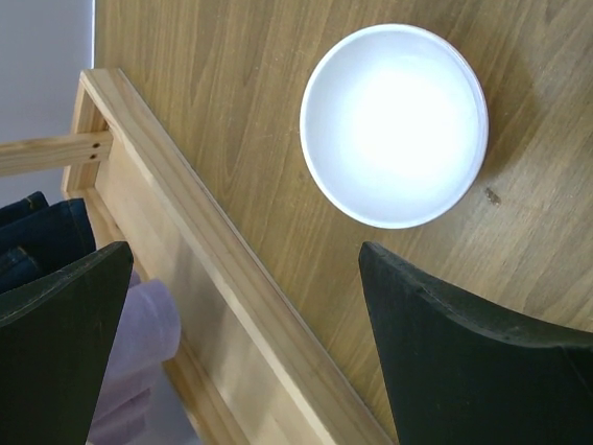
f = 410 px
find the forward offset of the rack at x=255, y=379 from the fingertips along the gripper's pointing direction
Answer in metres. approximately 0.063 m
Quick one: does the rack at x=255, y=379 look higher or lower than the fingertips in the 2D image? lower
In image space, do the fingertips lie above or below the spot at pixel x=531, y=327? above
